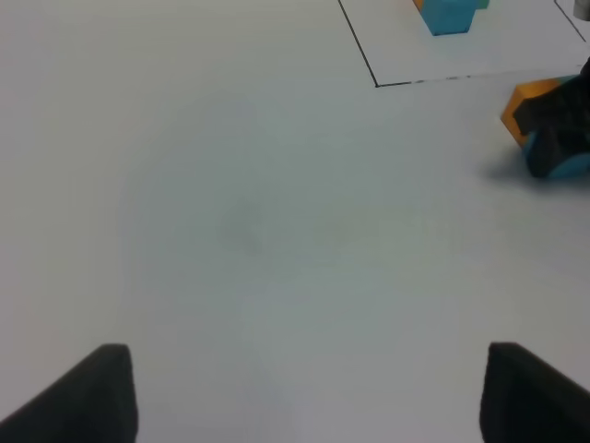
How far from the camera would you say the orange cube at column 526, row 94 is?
483 millimetres
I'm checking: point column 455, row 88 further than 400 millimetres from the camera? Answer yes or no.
yes
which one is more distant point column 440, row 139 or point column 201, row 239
point column 440, row 139
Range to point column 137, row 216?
426 millimetres
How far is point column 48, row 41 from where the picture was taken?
543 millimetres
